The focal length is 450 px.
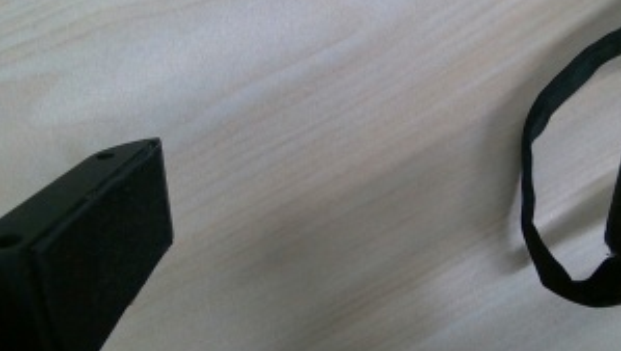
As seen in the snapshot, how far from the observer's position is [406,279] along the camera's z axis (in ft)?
0.423

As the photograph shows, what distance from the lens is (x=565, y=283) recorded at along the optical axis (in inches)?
4.92

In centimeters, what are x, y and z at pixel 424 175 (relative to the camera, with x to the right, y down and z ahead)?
(3.4, 0.0, 12.9)

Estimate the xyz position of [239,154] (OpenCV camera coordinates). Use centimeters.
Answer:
(-2.0, -0.6, 13.2)

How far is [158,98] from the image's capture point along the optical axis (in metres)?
0.133

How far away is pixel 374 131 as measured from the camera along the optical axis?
13.0 centimetres

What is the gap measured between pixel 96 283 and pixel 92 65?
0.083 metres

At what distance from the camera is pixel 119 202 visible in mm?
79

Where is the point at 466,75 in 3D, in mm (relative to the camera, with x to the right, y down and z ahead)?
(47, -30, 130)

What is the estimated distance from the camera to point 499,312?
0.128 metres

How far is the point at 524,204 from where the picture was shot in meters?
0.125

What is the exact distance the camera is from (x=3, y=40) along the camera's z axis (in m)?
0.136

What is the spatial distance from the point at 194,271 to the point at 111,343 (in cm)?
3.0

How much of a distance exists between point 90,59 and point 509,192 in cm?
12.8

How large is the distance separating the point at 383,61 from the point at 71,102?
90 mm

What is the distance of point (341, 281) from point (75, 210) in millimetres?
78

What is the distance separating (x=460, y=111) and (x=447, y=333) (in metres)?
0.065

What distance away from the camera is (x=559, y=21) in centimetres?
12.9
